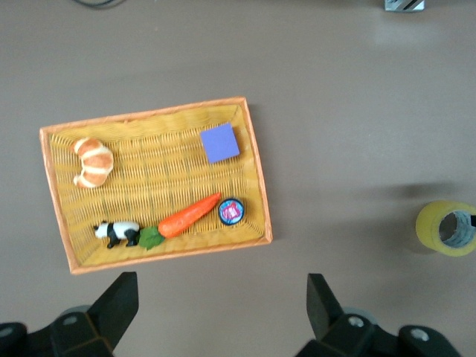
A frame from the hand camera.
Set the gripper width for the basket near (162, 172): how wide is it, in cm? 27.9
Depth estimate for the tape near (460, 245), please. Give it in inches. 23.2
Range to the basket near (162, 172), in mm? 597
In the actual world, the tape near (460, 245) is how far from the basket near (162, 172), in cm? 63.2
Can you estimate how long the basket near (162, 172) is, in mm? 396
